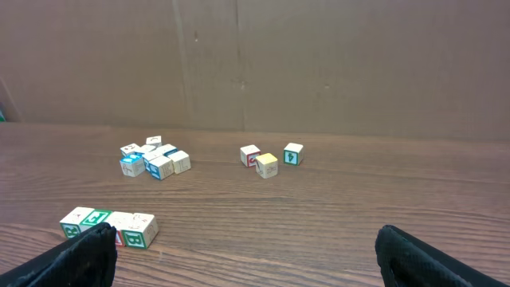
Find the true width of the yellow-faced cube at pixel (266, 167). A rough figure will do. -> 38mm
